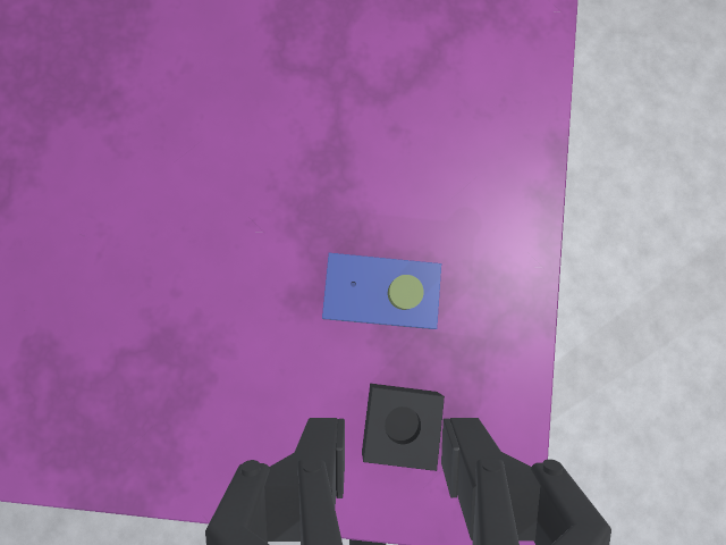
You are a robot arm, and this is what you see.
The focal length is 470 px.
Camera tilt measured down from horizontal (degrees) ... 82 deg
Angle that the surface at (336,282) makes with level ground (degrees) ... 0 deg
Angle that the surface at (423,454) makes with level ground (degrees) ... 0 deg
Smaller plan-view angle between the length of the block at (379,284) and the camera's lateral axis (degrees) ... 5 deg
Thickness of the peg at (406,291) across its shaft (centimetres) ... 3.0 centimeters
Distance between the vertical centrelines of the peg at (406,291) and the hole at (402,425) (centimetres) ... 11.4 centimeters
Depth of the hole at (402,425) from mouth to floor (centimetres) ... 1.5 centimeters
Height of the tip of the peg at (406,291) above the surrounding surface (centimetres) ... 1.8 centimeters
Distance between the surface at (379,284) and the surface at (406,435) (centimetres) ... 13.6 centimeters
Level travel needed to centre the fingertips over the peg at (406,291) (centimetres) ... 7.9 centimeters
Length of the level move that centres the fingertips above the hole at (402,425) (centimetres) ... 5.9 centimeters
